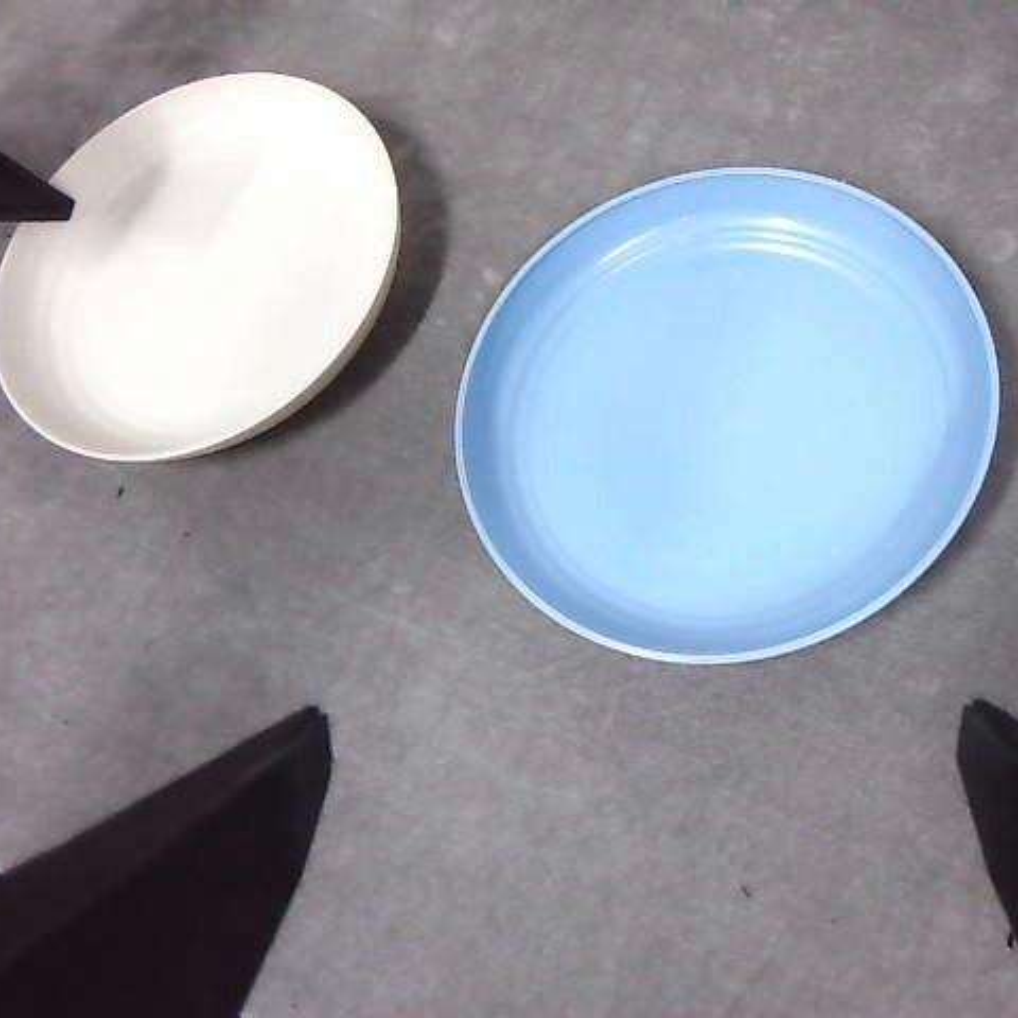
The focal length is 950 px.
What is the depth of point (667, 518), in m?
0.36
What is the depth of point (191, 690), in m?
0.38
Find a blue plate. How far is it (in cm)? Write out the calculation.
Position in the image: (724, 414)
Endpoints: (480, 539), (975, 291)
Span in pixels = √((975 − 480)² + (539 − 291)²) = 554 px
Actual span ≈ 20.1 cm
Depth = focal length × actual span ÷ span in pixels = 950 × 20.1 ÷ 554 = 34.5 cm
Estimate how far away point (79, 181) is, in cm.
47.1
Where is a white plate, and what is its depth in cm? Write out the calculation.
Position in the image: (185, 264)
Endpoints: (38, 431), (359, 110)
Span in pixels = √((359 − 38)² + (431 − 110)²) = 454 px
Actual span ≈ 19.9 cm
Depth = focal length × actual span ÷ span in pixels = 950 × 19.9 ÷ 454 = 41.6 cm
